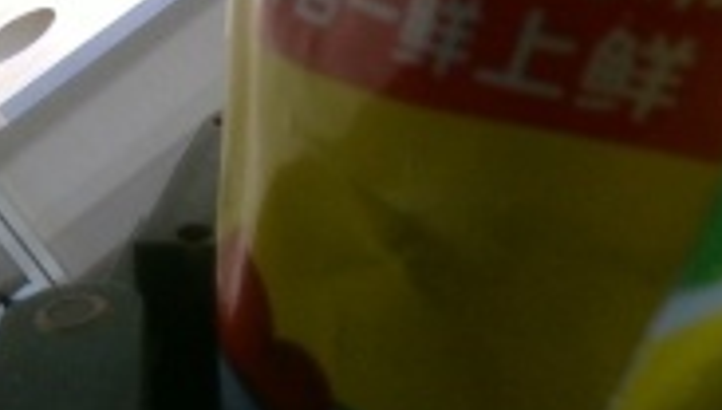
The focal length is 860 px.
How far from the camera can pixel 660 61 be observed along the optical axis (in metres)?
0.050

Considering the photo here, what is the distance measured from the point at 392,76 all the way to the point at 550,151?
11 mm

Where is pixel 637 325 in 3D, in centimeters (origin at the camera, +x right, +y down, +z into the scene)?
(1.8, 0.8, 5.6)

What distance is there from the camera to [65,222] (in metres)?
2.126

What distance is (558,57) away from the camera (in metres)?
0.051

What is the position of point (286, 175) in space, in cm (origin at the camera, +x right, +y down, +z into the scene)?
(-0.5, -0.2, 6.4)

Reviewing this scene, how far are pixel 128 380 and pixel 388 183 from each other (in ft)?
0.089

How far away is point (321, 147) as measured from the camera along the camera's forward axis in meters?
0.061

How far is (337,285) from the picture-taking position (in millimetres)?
62

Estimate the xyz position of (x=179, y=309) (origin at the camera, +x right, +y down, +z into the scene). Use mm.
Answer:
(-17, 9, 81)

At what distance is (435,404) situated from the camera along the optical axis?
0.201 ft

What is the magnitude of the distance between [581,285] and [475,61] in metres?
0.016

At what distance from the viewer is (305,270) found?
0.064 meters

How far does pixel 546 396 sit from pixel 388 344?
0.037 ft

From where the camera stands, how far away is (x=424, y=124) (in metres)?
0.056

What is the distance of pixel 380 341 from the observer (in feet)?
0.202
